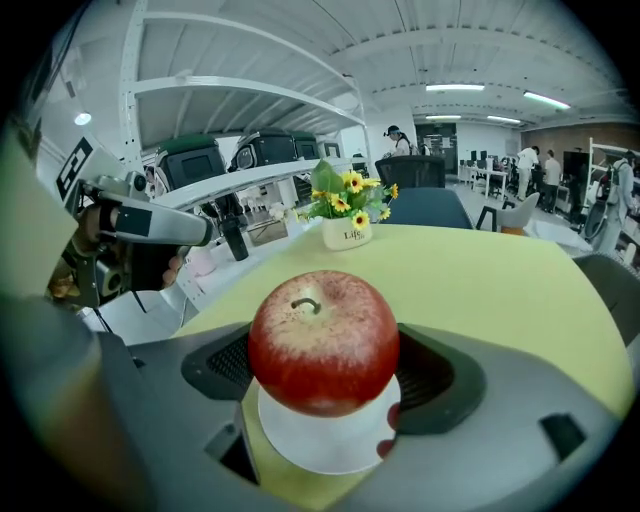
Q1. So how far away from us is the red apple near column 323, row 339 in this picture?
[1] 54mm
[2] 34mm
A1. 1

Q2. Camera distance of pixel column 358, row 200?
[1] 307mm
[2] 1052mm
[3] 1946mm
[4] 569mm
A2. 1

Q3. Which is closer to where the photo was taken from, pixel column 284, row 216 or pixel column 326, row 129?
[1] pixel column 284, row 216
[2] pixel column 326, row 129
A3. 1

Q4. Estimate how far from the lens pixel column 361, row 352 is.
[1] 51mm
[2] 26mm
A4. 1

